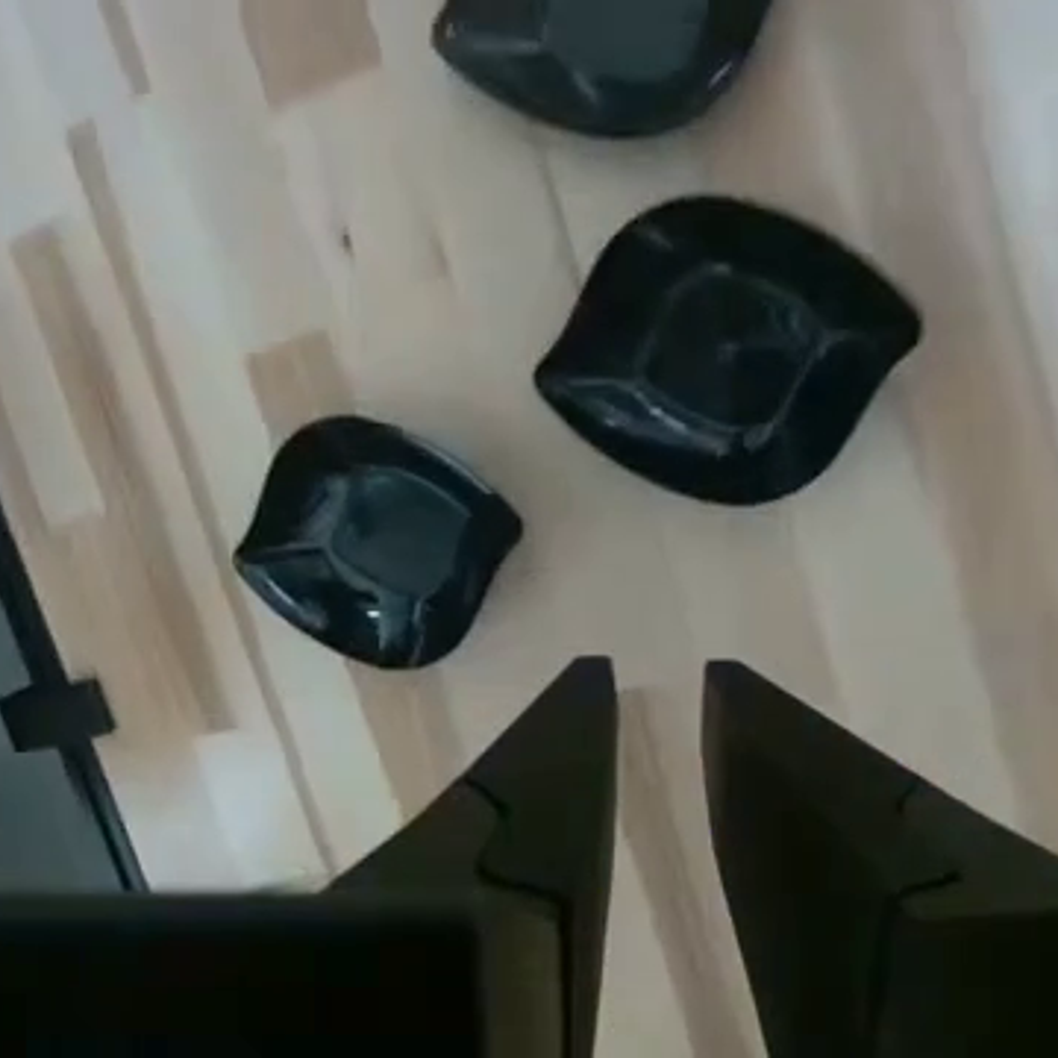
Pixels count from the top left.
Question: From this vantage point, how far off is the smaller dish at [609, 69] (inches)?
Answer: 10.7 inches

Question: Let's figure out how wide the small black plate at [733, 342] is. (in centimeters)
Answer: 8.8 centimeters

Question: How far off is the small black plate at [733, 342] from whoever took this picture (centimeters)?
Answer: 27.0 centimeters

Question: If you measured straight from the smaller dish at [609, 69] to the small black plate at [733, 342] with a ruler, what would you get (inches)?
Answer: 3.4 inches

